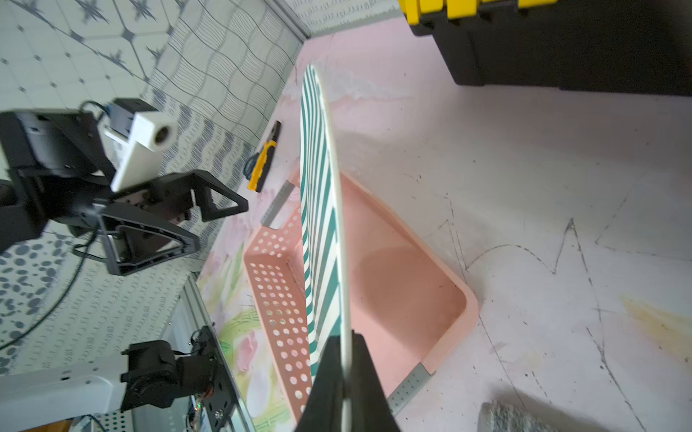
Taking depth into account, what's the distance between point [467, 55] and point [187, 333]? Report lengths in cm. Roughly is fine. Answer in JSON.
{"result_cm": 77}
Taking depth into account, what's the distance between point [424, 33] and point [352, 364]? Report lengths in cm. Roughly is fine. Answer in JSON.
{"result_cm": 29}
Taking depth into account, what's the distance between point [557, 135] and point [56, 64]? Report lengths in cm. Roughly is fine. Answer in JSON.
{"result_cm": 79}
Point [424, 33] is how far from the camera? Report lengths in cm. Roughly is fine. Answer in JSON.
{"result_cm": 25}
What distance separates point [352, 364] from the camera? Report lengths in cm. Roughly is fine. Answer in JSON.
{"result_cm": 8}
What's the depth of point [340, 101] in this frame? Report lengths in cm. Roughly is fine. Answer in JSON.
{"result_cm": 49}
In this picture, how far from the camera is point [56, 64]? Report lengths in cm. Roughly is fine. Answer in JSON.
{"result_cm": 44}
